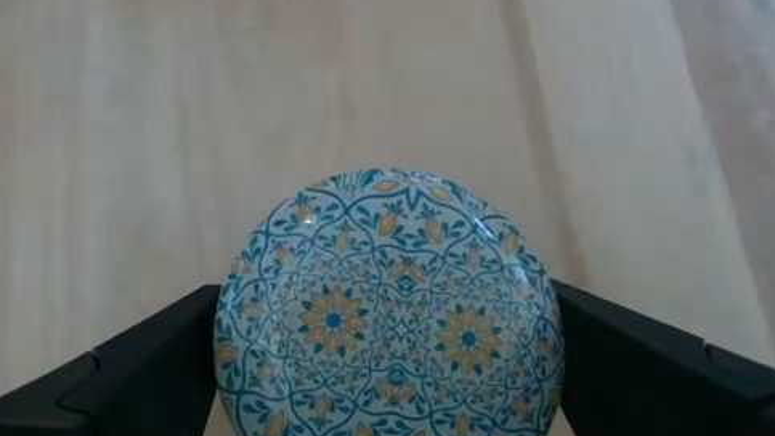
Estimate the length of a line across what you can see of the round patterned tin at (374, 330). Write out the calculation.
Actual span: about 6.0 cm
Opposite edges: (215, 330), (560, 330)
Apparent span = 560 - 215 = 345 px
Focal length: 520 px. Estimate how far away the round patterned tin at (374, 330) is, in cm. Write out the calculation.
Distance from the camera = focal length * actual span / apparent span = 520 * 6.0 / 345 = 9.0 cm
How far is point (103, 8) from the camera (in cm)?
15.2
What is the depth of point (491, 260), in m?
0.089
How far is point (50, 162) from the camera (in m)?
0.140
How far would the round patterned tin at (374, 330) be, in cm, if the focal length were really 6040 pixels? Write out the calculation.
Distance from the camera = focal length * actual span / apparent span = 6040 * 6.0 / 345 = 105.0 cm
